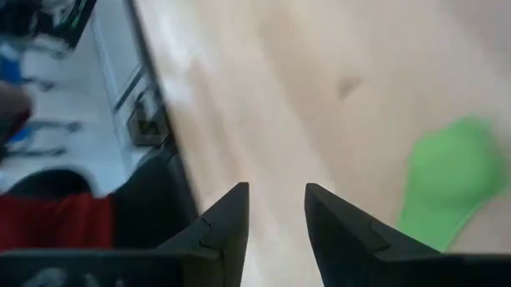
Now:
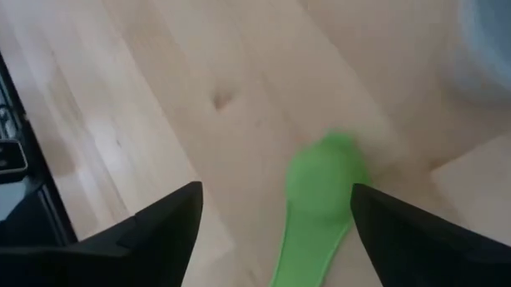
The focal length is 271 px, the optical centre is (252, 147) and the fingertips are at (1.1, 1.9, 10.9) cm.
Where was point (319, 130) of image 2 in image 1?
[449, 117]
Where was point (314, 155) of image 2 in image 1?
[444, 139]
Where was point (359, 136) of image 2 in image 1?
[496, 124]
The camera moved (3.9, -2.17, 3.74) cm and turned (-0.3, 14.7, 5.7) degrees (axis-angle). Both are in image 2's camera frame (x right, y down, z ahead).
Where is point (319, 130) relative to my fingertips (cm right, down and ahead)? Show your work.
Match in image 1: (449, 117)
Lens distortion: small
Corrected for the turn = (449, 117) rotated by (0.3, -14.7, -5.7) degrees = (355, 106)
Shift in x = 355 - 319 = 36 px
Pixels from centre = 355 - 252 = 103 px
Depth = (focal length * move right - pixels from centre * move ahead) / shift = (271 * 3.9 - 103 * 3.74) / 36 = (1056.9 - 385.22) / 36 = 671.68 / 36 = 18.7 cm
Right of the camera = (x - centre x) * depth / focal length = (319 - 252) * 18.7 / 271 = 4.6 cm
Down from the camera = (y - centre y) * depth / focal length = (130 - 147) * 18.7 / 271 = -1.2 cm
From the fingertips = (right, down, depth) - fingertips = (4.6, -1.2, 18.7) - (1.1, 1.9, 10.9) = (3.5, -3.1, 7.8) cm
Would closing now pinch that exact spot? no
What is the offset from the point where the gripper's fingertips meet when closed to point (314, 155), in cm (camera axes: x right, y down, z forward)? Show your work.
Match in image 1: (444, 139)
Lens distortion: small
Corrected for the turn = (444, 139) rotated by (0.3, -14.7, -5.7) degrees = (353, 125)
Shift in x = 353 - 314 = 39 px
Pixels from centre = 353 - 252 = 101 px
Depth = (focal length * move right - pixels from centre * move ahead) / shift = (271 * 3.9 - 101 * 3.74) / 39 = (1056.9 - 377.74) / 39 = 679.16 / 39 = 17.4 cm
Right of the camera = (x - centre x) * depth / focal length = (314 - 252) * 17.4 / 271 = 4.0 cm
Down from the camera = (y - centre y) * depth / focal length = (155 - 147) * 17.4 / 271 = 0.5 cm
From the fingertips = (right, down, depth) - fingertips = (4.0, 0.5, 17.4) - (1.1, 1.9, 10.9) = (2.9, -1.4, 6.5) cm
Would closing now pinch that exact spot? no
